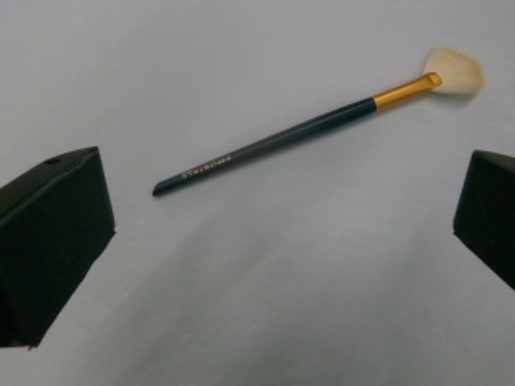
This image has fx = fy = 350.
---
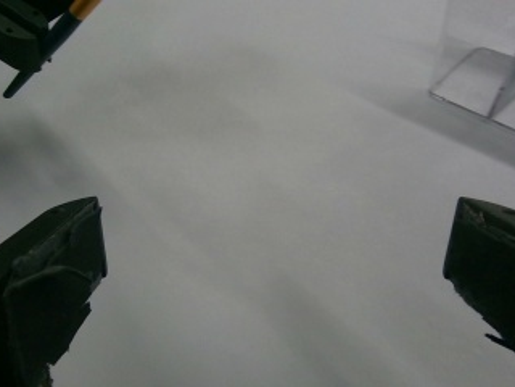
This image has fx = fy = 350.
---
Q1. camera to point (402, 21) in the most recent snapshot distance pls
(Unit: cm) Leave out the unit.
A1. 29

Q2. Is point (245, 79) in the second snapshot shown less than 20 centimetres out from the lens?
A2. no

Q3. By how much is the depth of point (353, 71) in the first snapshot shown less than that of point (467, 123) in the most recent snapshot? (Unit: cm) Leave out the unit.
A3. 6

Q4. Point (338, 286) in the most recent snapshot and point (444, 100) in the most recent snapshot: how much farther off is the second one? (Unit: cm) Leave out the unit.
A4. 5

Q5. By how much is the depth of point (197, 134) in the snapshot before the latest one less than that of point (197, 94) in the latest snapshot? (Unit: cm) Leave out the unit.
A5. 14

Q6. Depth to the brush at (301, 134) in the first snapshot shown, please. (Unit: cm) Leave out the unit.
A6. 16

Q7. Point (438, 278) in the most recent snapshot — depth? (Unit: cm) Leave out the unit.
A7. 18

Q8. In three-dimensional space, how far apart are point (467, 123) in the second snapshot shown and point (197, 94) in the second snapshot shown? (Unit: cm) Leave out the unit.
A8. 20

